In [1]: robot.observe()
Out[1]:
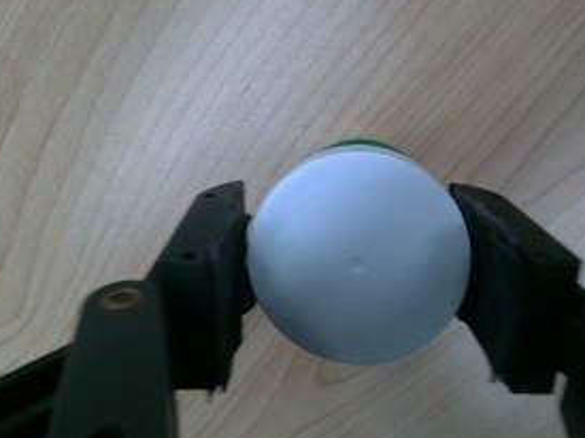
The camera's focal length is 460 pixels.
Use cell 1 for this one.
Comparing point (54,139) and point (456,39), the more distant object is point (54,139).
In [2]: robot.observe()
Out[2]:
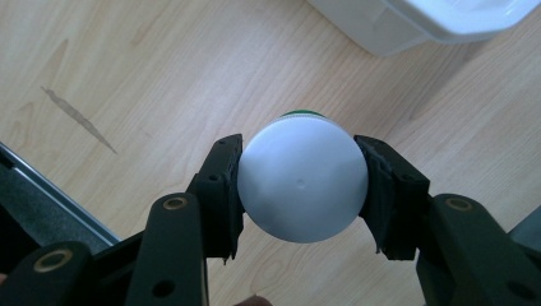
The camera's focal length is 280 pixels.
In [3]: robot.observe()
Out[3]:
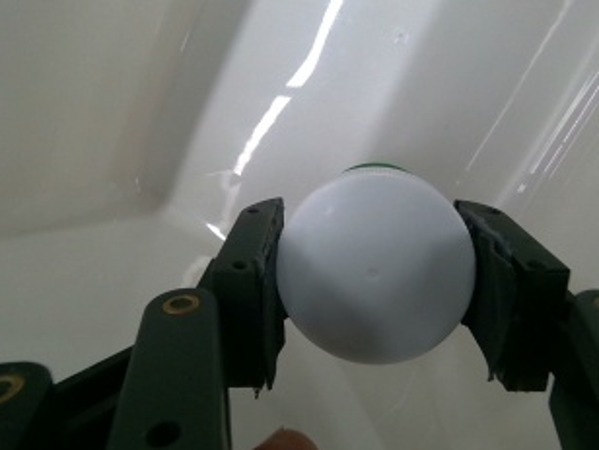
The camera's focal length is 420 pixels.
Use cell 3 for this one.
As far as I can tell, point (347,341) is 3.7 inches from the camera.
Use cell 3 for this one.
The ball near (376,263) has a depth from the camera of 3.5 inches.
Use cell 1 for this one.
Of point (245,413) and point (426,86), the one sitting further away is point (245,413).
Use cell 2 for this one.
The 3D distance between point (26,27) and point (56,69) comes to 1.7 inches.
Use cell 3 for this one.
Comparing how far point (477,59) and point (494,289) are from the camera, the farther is point (477,59).
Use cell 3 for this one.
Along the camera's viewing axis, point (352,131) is 6.6 inches out.
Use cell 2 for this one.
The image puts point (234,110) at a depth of 9.4 inches.
